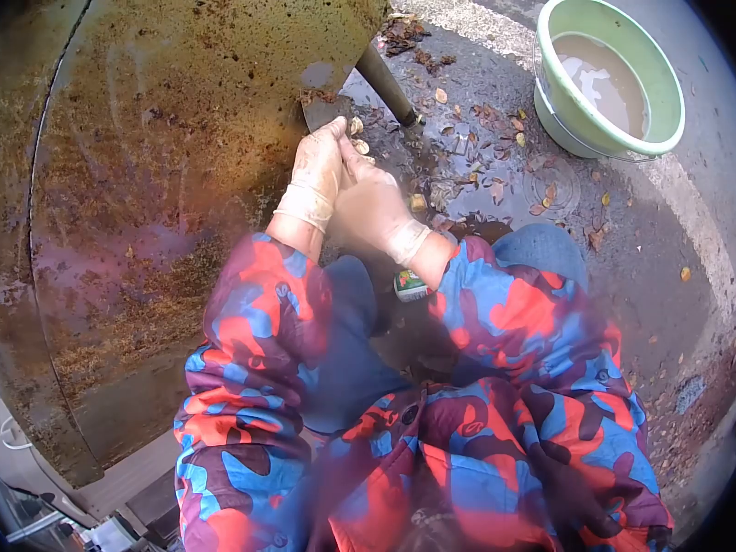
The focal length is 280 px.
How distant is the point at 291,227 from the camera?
0.256 metres

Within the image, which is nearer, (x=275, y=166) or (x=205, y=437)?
(x=205, y=437)

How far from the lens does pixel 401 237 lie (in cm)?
27.5

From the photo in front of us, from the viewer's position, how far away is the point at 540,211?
585mm

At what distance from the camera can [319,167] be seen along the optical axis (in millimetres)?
260

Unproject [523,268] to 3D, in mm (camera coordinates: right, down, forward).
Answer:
(160, -8, 257)

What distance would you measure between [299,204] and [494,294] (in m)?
0.206

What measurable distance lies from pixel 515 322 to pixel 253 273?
0.250m

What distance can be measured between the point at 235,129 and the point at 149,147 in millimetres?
86

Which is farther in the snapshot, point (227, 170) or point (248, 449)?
point (227, 170)

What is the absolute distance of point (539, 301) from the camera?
235 mm

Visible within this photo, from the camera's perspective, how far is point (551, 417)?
16.7 cm

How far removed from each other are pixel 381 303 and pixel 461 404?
0.544m

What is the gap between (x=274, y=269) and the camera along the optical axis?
0.807 feet

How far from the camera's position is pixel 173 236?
0.211 meters

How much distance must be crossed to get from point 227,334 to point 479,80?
0.775 meters

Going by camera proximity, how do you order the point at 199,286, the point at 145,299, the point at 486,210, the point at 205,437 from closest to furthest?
the point at 205,437
the point at 145,299
the point at 199,286
the point at 486,210

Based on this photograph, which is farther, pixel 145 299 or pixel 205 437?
pixel 145 299

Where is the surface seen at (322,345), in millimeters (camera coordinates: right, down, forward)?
(-46, 71, 276)

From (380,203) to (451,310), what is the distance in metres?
0.126

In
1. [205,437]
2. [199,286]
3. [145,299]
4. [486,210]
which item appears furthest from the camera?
[486,210]

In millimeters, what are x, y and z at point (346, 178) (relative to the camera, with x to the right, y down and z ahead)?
(-23, -109, 303)

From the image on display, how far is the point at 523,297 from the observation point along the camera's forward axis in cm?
24.5
